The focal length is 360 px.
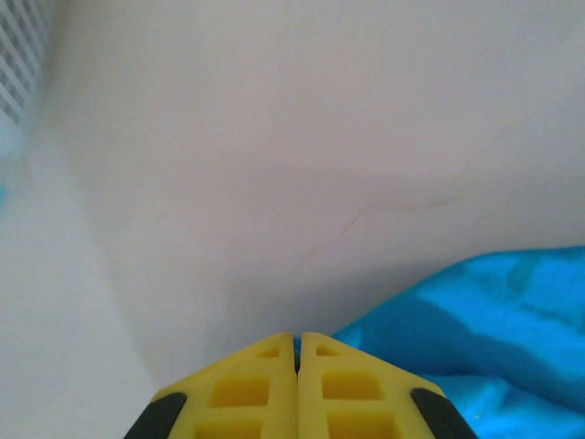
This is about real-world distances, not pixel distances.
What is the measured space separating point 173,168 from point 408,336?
18.4 centimetres

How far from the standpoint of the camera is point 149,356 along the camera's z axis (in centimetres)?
21.4

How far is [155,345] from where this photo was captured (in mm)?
216

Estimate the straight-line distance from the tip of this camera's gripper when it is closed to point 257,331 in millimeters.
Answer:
138

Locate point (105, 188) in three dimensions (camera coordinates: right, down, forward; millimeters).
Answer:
(-119, -19, 228)

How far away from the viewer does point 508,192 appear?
0.864 ft

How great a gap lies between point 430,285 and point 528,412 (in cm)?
9.1

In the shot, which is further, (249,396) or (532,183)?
(532,183)

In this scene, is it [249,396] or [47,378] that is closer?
[249,396]

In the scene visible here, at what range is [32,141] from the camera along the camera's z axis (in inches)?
8.91

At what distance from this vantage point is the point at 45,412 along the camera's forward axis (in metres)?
0.202

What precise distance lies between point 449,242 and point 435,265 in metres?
0.020

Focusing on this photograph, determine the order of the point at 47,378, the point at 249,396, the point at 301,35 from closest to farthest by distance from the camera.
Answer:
the point at 249,396 → the point at 47,378 → the point at 301,35

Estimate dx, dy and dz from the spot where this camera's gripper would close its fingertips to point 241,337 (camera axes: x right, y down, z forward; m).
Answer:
(-0.033, 0.038, 0.129)

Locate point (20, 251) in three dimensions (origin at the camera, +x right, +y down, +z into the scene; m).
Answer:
(-0.165, 0.020, 0.215)

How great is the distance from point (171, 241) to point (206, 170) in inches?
2.03

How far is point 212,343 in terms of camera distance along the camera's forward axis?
0.721 ft

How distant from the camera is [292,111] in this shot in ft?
0.831

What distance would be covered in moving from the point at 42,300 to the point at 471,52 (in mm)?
348

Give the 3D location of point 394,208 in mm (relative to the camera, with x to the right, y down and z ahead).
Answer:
(70, -8, 250)

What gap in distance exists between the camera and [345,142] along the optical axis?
0.833 feet

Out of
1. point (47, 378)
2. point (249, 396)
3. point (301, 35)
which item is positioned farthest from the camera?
point (301, 35)

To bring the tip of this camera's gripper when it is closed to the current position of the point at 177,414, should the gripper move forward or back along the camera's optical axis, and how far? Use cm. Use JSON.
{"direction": "back", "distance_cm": 3.6}

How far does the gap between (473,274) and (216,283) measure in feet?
0.550

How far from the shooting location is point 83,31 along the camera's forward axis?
24.4 cm

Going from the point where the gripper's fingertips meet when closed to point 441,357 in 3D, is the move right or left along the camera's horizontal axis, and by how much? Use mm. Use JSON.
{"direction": "right", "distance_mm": 91}

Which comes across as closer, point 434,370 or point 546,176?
point 434,370
